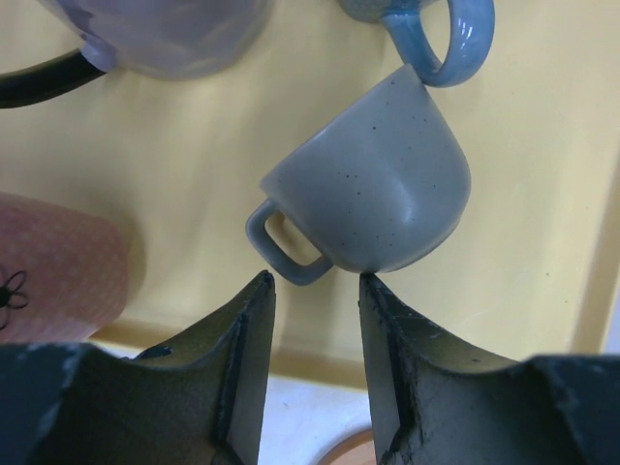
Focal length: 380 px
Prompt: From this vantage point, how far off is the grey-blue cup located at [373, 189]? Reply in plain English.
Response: That's 11 cm.

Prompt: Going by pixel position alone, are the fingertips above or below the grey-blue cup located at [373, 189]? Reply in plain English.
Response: The fingertips appear below the grey-blue cup located at [373, 189] in the picture.

